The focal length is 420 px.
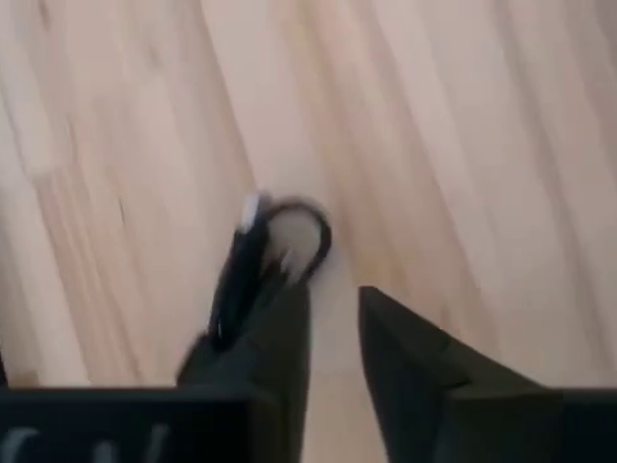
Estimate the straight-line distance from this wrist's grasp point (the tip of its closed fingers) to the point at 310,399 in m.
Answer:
0.042

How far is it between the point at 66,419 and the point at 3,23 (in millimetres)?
192

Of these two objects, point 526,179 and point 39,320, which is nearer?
point 526,179

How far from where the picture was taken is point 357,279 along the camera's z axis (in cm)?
13.1

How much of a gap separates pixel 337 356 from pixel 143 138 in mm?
101

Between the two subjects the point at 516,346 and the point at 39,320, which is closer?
the point at 516,346

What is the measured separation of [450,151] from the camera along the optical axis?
125 millimetres

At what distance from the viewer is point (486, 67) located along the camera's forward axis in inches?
4.84

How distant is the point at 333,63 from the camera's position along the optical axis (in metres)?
0.133

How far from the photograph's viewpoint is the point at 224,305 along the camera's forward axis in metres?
0.128

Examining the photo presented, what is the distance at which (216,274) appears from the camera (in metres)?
0.140

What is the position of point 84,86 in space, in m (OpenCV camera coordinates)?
(-0.084, -0.054, 0.154)

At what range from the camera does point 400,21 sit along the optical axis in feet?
0.422

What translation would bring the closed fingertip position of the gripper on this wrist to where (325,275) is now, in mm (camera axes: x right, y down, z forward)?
(-2, -6, 23)

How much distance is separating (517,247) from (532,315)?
2.0 centimetres

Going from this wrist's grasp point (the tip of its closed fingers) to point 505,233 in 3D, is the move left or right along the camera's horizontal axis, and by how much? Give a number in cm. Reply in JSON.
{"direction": "right", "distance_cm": 4.9}

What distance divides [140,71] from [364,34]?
0.080 metres

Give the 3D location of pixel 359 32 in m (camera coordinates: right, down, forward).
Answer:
(0.016, -0.063, 0.131)

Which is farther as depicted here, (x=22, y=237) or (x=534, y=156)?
(x=22, y=237)

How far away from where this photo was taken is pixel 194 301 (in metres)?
0.142

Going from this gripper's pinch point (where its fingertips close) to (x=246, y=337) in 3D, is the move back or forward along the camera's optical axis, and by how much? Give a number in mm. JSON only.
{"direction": "back", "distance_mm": 34}

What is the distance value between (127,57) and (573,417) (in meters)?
0.165

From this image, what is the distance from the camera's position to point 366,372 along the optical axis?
0.098 m

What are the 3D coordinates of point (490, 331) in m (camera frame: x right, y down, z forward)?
(0.053, 0.029, 0.122)

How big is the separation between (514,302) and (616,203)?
0.038 m
